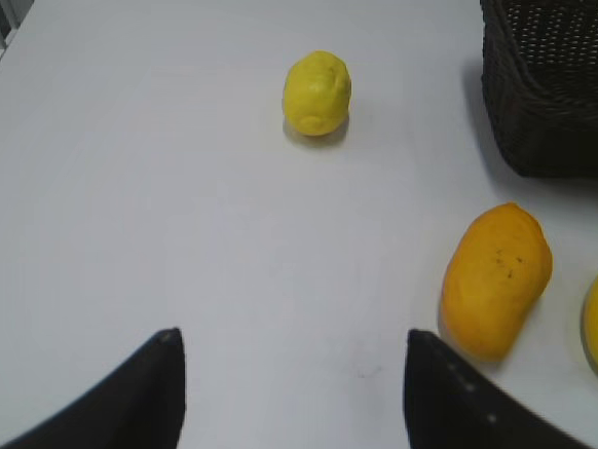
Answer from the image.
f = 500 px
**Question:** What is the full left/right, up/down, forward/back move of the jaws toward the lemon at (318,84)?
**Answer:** Move 20 millimeters to the right, 44 millimeters up and 288 millimeters forward.

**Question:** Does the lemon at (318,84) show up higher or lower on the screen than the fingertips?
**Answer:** In the photo, the lemon at (318,84) appears higher than the fingertips.

